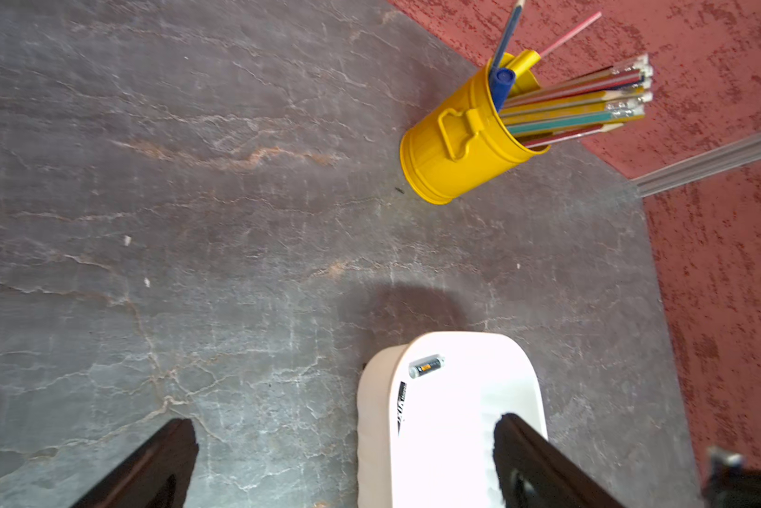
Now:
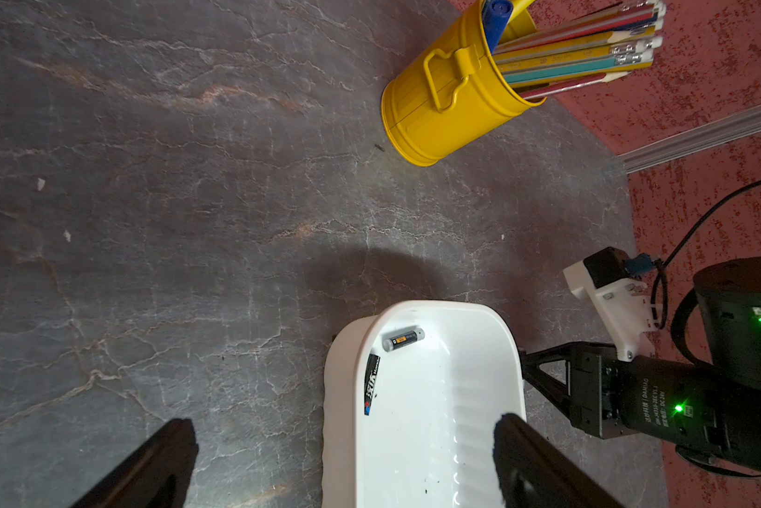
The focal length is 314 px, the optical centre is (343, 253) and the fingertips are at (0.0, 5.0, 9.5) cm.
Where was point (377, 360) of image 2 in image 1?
[404, 386]
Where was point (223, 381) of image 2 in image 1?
[270, 406]
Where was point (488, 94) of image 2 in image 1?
[497, 145]
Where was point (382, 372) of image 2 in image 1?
[409, 398]
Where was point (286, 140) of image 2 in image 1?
[319, 190]
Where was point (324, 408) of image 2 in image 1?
[358, 431]
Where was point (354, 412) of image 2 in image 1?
[388, 434]
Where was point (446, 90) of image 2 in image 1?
[459, 143]
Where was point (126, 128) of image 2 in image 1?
[191, 189]
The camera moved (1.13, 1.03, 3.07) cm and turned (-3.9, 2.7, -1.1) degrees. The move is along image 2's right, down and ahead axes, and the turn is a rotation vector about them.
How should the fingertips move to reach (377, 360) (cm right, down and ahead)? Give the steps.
Same point in image 1: (404, 386)
Lens distortion: small
Without the rotation = (404, 386) rotated by (3.9, -2.7, 1.1) degrees = (385, 362)
Parallax in x = 385 − 377 = 8 px, too small to triangulate
Depth ≈ 25.4 cm
Right of the camera ≈ 2.8 cm
Down from the camera ≈ 8.1 cm
Offset = (right, down, depth) − fingertips = (2.8, 8.1, 25.4) − (0.0, 5.0, 9.5) = (2.8, 3.1, 15.9) cm
If I closed now, would that point be between the fingertips? no
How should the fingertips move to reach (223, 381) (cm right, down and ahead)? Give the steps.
Same point in image 1: (270, 406)
Lens distortion: small
Without the rotation = (270, 406) rotated by (3.9, -2.7, 1.1) degrees = (254, 381)
Parallax in x = 254 − 223 = 31 px
Pixels from centre = 254 − 343 = -89 px
Depth = (focal length × move right − pixels from centre × move ahead) / parallax = (314 × 1.13 − (-89) × 3.07) / 31 = (354.82 − (-273.23)) / 31 = 628.05 / 31 = 20.3 cm
Right of the camera ≈ -7.8 cm
Down from the camera ≈ 7.7 cm
Offset = (right, down, depth) − fingertips = (-7.8, 7.7, 20.3) − (0.0, 5.0, 9.5) = (-7.8, 2.7, 10.8) cm
If I closed now, would that point be between the fingertips? no
